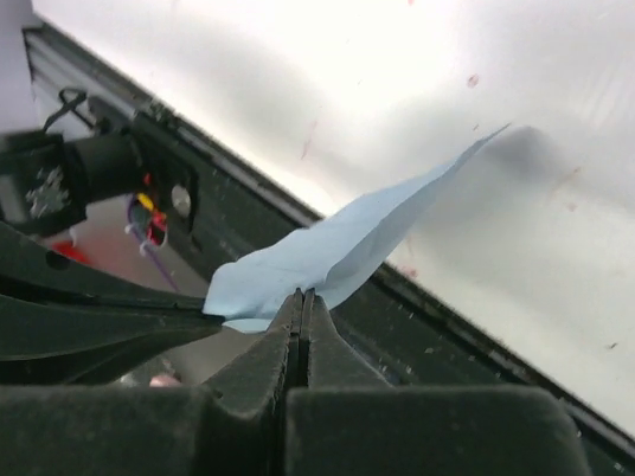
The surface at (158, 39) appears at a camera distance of 38.3 centimeters.
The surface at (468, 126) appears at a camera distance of 21.8 centimeters.
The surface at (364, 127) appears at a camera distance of 26.2 centimeters.
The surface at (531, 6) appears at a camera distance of 18.2 centimeters.
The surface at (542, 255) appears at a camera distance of 21.3 centimeters.
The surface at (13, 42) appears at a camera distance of 59.8 centimeters.
